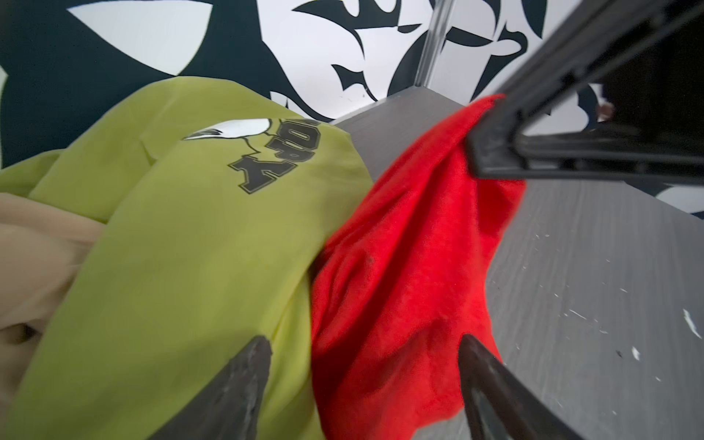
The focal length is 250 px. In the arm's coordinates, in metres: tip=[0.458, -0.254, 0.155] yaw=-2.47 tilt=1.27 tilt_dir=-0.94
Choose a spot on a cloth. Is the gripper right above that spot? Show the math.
Cloth: pixel (223, 185)
Going straight down, the gripper lands at: (337, 419)
Gap right in the image ≈ -0.090 m
Gap up in the image ≈ 0.101 m
Image right, in the arm's axes = (cos(yaw), sin(yaw)) = (cos(-2.47), sin(-2.47)) = (-0.783, -0.622)
Image up, in the arm's axes = (-sin(yaw), cos(yaw)) = (0.622, -0.783)
Move = gap right · image right + gap up · image up = -0.090 · (-0.783, -0.622) + 0.101 · (0.622, -0.783) = (0.133, -0.023) m
New position = tip + move = (0.458, -0.254) + (0.133, -0.023) = (0.591, -0.277) m
Length of the move = √(0.133² + (-0.023)²) = 0.135 m
Lined up (within 0.02 m)? 0.135 ≥ 0.02, so no
